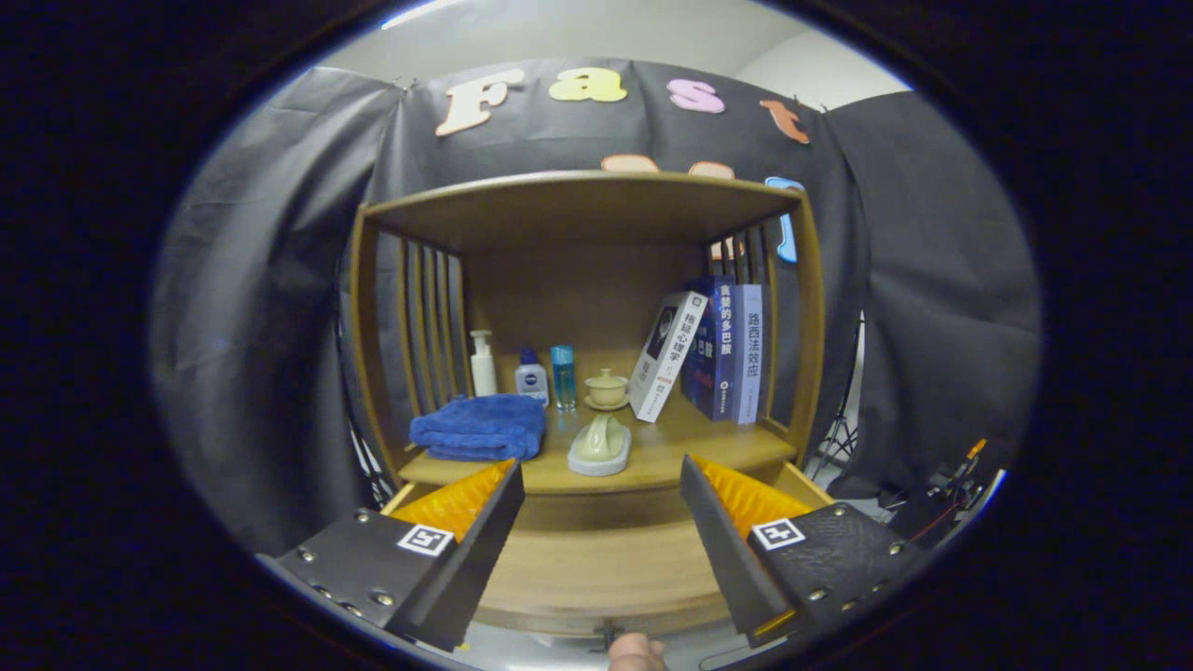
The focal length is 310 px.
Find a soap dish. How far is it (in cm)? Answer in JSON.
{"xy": [599, 445], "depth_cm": 34.9}
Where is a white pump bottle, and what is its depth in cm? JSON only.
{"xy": [483, 363], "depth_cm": 56.6}
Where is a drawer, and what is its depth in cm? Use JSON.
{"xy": [606, 568], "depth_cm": 28.2}
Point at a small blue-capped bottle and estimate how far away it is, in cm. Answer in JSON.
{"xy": [531, 377], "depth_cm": 57.4}
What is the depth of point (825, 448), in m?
0.98
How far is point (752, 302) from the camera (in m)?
0.42
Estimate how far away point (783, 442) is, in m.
0.36
